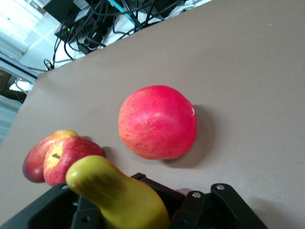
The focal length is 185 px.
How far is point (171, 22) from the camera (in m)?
0.318
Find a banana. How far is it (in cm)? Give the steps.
Location: (105, 183)
Edges: (105, 219), (131, 178)
Size in the image = √((131 - 105)² + (219 - 178)²) = 49 px
Actual size ≈ 2.3 cm
Distance = focal length · actual size / size in the image = 185 · 2.3 / 49 = 8.7 cm
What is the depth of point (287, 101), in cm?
15.8
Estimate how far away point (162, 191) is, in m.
0.119
